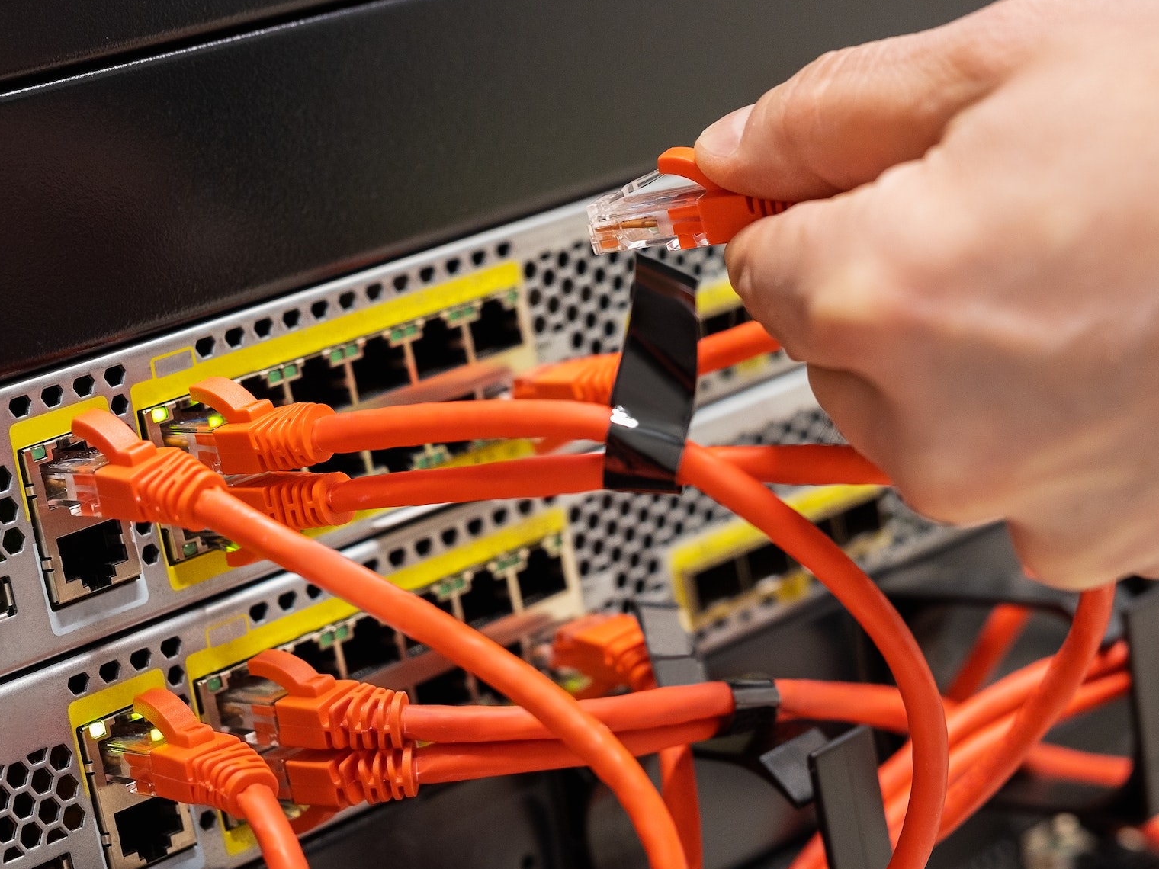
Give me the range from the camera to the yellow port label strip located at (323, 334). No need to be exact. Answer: Looks like 0.39 metres.
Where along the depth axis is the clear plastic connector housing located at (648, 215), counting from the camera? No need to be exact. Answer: Somewhere near 0.35 metres.
